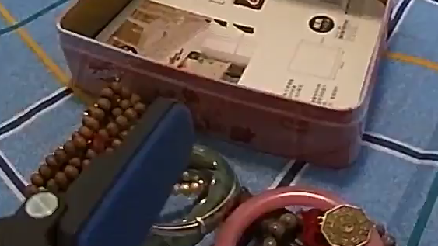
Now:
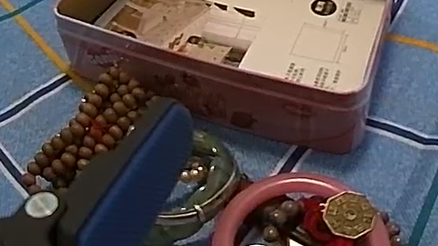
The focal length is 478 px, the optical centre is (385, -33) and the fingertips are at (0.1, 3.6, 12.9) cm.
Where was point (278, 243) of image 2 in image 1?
out of view
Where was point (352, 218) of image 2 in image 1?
[349, 230]
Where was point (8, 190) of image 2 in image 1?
[11, 200]
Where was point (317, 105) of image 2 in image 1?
[314, 120]
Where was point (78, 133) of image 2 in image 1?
[81, 146]
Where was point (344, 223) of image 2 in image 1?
[341, 235]
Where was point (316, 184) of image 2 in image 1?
[314, 197]
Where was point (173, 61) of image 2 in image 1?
[173, 76]
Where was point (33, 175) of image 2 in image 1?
[36, 186]
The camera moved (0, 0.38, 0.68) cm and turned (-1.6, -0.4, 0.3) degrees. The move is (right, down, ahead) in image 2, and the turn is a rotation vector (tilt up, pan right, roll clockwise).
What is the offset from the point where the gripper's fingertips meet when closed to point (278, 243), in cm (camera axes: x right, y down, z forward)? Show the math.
Same point in image 1: out of view, so can't triangulate
Estimated depth ≈ 17.5 cm
Right of the camera ≈ -4.6 cm
Down from the camera ≈ 11.7 cm
Offset = (right, down, depth) - fingertips = (-4.6, 11.7, 17.5) - (0.1, 3.6, 12.9) = (-4.7, 8.1, 4.6) cm
If I closed now, would that point be between the fingertips? no
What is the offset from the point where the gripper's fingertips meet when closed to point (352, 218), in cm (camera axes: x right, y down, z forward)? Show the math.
Same point in image 1: (349, 230)
Lens distortion: too large to triangulate
Estimated depth ≈ 18.6 cm
Right of the camera ≈ -1.4 cm
Down from the camera ≈ 10.9 cm
Offset = (right, down, depth) - fingertips = (-1.4, 10.9, 18.6) - (0.1, 3.6, 12.9) = (-1.5, 7.3, 5.7) cm
If I closed now, would that point be between the fingertips? no
